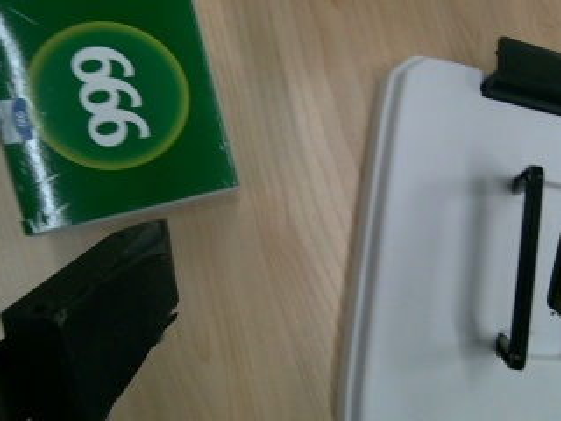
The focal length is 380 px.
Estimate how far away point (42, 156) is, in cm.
13.2
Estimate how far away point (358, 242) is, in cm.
23.0
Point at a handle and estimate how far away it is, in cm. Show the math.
Pixel: (528, 181)
Endpoints: (510, 367), (530, 168)
Apparent size = √((530 - 510)² + (367 - 168)²) = 200 px
Physical size ≈ 10.1 cm
Distance = focal length · physical size / apparent size = 380 · 10.1 / 200 = 19.2 cm
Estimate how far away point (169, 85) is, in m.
0.142
